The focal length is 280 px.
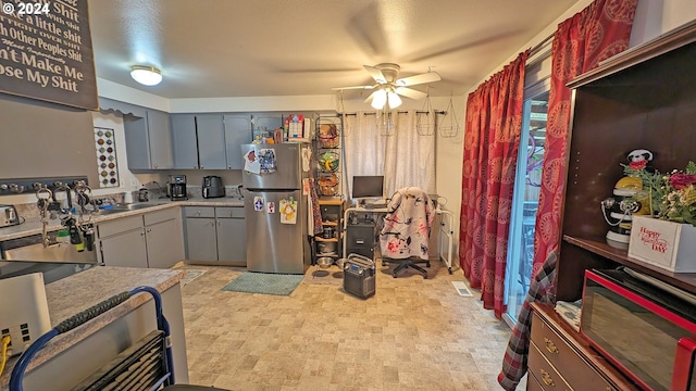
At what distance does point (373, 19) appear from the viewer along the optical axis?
5.80 feet

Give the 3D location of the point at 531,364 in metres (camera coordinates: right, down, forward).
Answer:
(0.91, 0.84, 1.39)

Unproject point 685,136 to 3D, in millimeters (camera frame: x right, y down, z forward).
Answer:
(1166, -205, 960)

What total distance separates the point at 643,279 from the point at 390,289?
7.82ft

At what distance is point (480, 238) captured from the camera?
283 centimetres

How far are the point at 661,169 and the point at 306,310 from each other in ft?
8.52

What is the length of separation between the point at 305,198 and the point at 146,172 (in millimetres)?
2517

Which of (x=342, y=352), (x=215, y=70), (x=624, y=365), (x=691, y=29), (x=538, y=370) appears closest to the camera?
(x=691, y=29)

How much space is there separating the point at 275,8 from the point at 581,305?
218 centimetres

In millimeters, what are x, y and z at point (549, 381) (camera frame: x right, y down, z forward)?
(887, 820, 1224)

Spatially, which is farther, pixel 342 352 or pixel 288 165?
pixel 288 165

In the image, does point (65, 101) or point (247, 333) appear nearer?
point (65, 101)

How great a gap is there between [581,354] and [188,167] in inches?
179

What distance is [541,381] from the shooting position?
4.24ft

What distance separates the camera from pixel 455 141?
389cm

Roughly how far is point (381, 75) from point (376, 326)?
2.15m

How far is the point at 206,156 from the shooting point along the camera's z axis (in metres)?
4.07

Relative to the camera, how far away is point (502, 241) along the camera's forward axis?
235 centimetres

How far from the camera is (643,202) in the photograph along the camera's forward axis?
992mm

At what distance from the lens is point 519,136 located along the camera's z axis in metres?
2.13

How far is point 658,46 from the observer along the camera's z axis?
2.64 ft

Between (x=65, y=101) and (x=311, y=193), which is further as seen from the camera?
(x=311, y=193)

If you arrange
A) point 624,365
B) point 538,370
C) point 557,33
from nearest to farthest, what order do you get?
1. point 624,365
2. point 538,370
3. point 557,33
